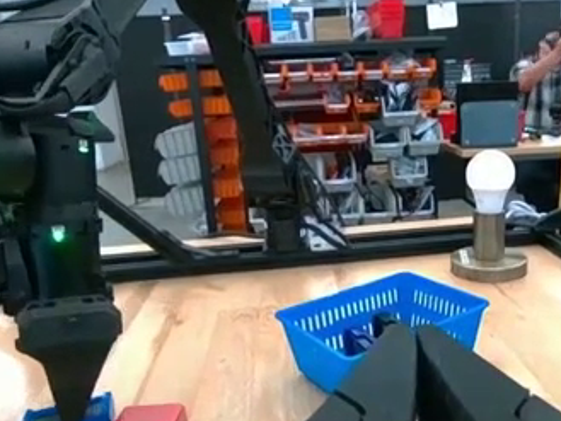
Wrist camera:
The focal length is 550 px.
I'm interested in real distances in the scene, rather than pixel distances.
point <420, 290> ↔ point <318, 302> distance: 10.6 cm
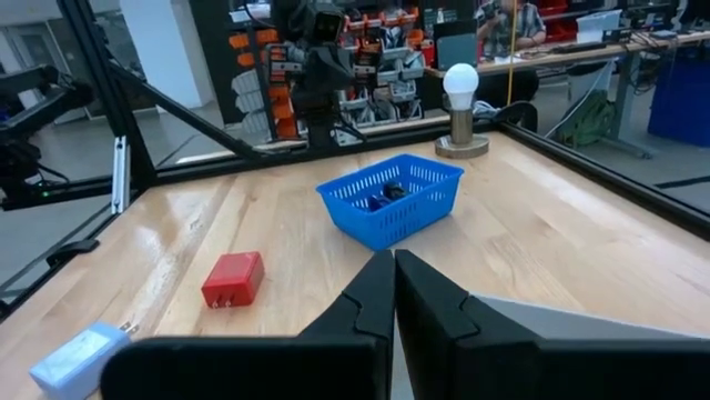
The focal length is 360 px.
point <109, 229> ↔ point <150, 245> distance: 12.2 cm
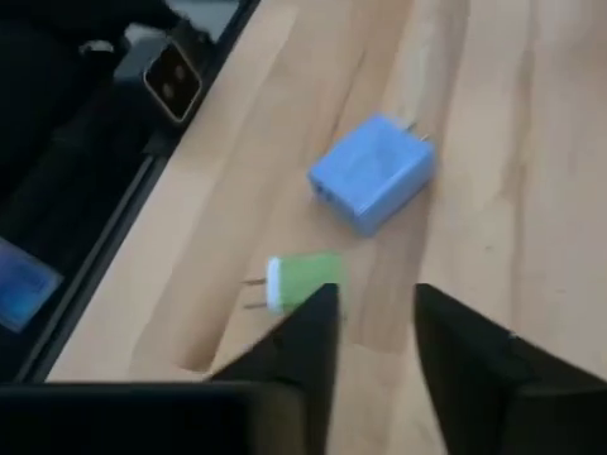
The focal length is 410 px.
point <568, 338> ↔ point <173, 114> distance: 26.8 cm
